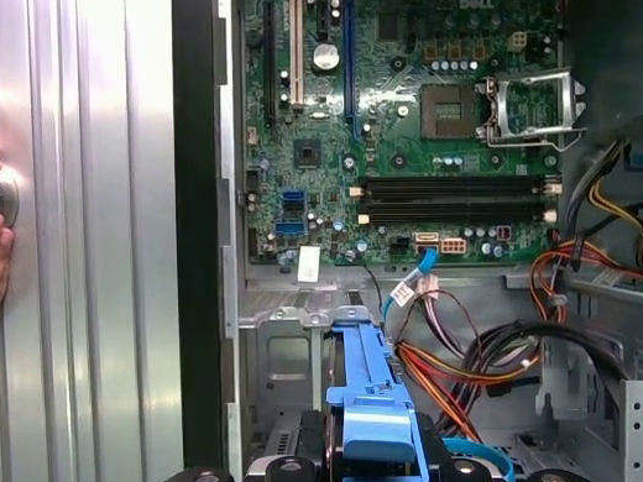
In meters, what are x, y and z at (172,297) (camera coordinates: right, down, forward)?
(-0.124, 0.047, 0.410)

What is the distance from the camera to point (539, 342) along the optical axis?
346 mm

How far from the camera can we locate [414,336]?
397 millimetres

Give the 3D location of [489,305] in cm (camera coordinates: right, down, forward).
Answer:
(13.8, 5.3, 39.7)

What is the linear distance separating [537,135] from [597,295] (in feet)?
0.42

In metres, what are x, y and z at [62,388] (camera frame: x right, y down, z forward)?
(-0.218, 0.125, 0.413)

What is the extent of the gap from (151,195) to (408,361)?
0.25 m

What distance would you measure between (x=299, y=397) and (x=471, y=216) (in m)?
0.20

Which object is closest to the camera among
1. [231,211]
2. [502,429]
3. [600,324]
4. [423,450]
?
[423,450]

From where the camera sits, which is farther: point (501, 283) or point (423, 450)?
point (501, 283)

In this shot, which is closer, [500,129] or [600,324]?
[600,324]

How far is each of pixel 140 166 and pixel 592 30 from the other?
1.186 ft

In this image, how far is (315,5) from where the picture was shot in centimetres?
37.8

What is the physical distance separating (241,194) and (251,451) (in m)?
0.20

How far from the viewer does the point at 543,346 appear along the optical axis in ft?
1.12

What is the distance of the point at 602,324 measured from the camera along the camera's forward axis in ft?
1.05

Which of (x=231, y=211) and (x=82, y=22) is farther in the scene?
(x=82, y=22)

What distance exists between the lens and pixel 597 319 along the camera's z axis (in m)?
0.33

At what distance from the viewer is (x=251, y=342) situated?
405 millimetres

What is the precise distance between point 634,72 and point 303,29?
0.23 m

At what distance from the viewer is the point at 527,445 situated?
1.272ft

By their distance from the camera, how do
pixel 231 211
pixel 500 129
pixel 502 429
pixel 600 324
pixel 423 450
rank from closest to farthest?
pixel 423 450 < pixel 231 211 < pixel 600 324 < pixel 500 129 < pixel 502 429

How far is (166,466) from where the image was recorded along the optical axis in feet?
1.36
